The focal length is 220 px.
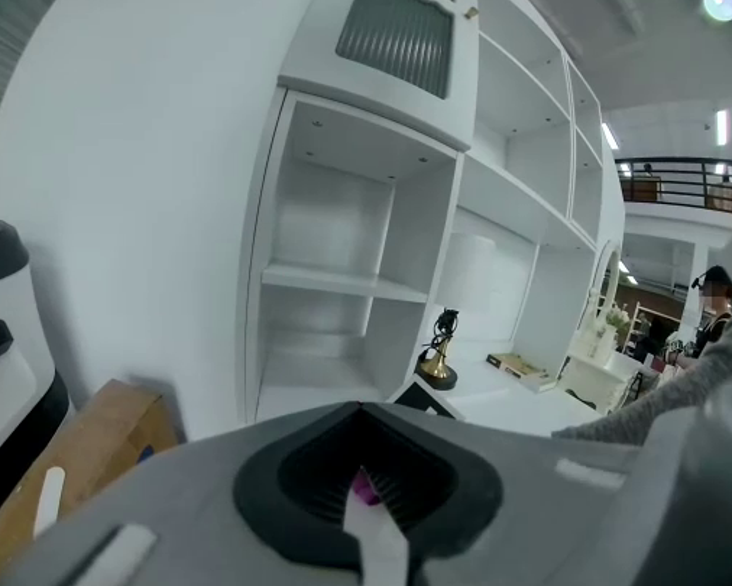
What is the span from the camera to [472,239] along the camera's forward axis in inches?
17.87

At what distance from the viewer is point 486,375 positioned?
2.127ft

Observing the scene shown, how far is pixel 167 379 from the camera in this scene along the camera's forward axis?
0.46 metres

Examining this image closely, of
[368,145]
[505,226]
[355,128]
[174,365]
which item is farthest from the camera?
[505,226]

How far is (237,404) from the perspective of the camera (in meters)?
0.29

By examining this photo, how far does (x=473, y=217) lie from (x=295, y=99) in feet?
1.98

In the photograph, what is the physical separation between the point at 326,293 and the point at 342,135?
0.35 meters

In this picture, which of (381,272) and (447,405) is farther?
(381,272)

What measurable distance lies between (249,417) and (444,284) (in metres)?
0.47

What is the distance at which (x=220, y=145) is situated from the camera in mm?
381

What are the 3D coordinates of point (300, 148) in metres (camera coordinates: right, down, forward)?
(-0.126, -0.283, 0.370)

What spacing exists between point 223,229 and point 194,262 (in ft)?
0.35

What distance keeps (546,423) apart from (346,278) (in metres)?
0.62

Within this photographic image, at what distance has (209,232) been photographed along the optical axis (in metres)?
0.42

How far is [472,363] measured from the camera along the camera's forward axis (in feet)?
2.31

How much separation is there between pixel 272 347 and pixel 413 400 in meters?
0.43

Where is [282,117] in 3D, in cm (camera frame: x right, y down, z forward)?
(-10.3, -22.1, 22.1)

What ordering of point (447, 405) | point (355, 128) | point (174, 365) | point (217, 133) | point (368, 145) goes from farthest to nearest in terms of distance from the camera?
1. point (174, 365)
2. point (217, 133)
3. point (368, 145)
4. point (355, 128)
5. point (447, 405)

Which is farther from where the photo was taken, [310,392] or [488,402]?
[488,402]

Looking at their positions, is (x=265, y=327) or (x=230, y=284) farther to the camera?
(x=230, y=284)

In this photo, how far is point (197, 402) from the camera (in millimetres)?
498

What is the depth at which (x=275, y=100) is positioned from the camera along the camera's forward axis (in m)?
0.21

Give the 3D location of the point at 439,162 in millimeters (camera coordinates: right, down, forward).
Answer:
(127, -225, 337)
